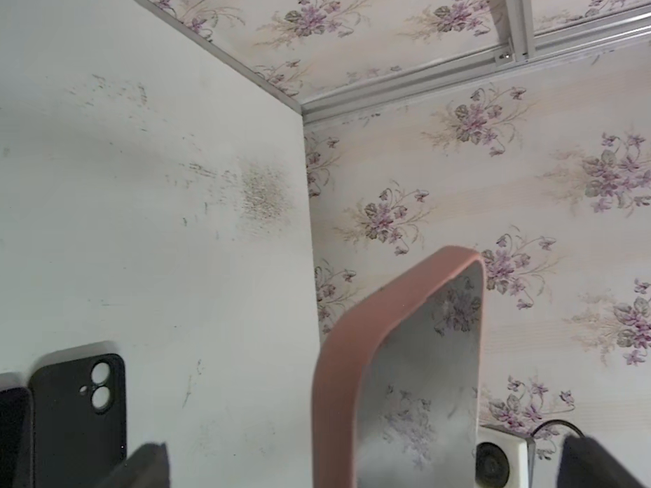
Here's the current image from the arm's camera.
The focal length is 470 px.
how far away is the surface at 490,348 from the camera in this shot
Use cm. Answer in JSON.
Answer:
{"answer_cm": 75.3}
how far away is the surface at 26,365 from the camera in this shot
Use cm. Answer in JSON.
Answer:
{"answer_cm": 37.1}
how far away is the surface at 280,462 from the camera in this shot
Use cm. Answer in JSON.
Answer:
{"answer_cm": 64.1}
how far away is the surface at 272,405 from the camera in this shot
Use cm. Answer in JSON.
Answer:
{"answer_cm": 63.9}
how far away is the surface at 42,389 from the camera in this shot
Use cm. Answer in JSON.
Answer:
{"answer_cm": 37.4}
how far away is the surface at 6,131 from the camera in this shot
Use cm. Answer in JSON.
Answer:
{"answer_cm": 37.3}
